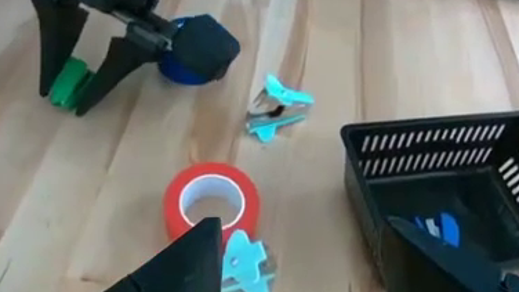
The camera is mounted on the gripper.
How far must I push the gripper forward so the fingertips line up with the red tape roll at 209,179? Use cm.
That'd be 17.9cm.

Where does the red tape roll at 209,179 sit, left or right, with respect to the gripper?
The answer is left.

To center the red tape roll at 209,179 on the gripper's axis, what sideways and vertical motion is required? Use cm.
Move 5.1cm to the left and 5.6cm down.

